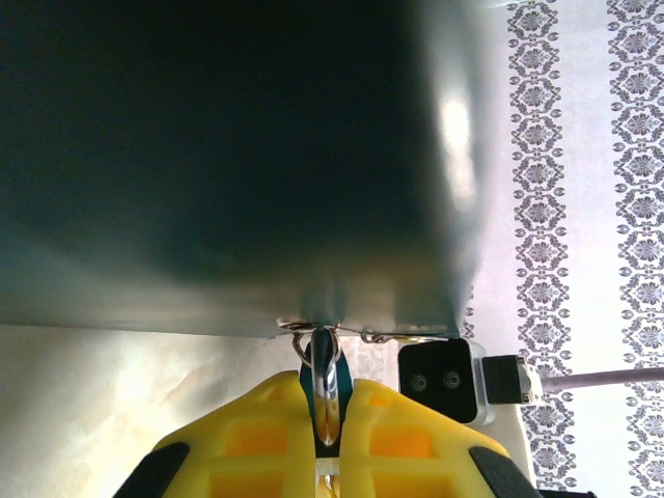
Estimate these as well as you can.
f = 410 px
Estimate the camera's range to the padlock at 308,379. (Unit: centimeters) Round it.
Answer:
It's roughly 9 cm from the lens.
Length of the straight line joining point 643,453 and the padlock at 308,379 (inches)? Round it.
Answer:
About 27 in apart.
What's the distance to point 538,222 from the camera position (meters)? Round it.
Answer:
Close to 0.61 m.
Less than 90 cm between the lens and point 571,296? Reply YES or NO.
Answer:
YES
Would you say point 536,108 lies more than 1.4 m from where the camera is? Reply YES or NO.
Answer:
NO
